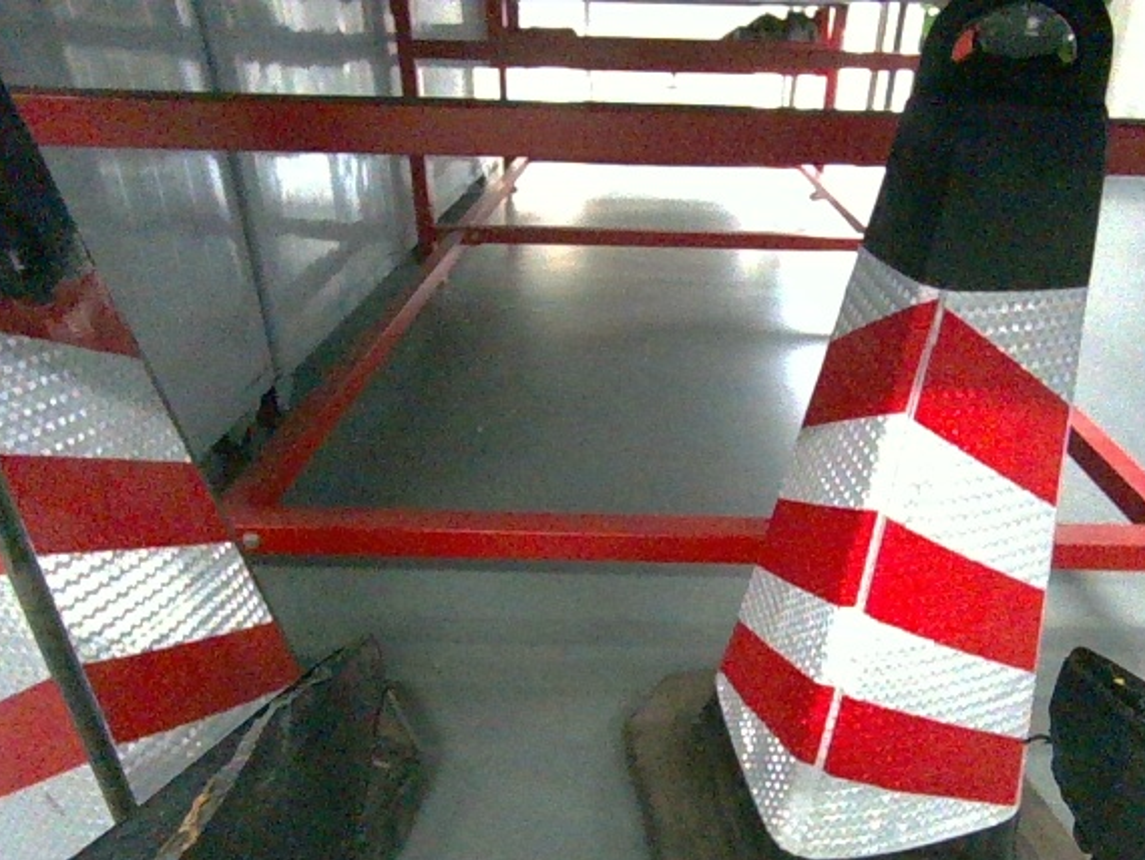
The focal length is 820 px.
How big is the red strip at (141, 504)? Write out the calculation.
True span ≈ 12.1 cm
Edge pixels: (17, 504), (213, 504)
Span in the image = 213 − 17 = 196 px
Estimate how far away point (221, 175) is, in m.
1.08
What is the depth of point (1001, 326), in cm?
44.7
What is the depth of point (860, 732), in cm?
54.7
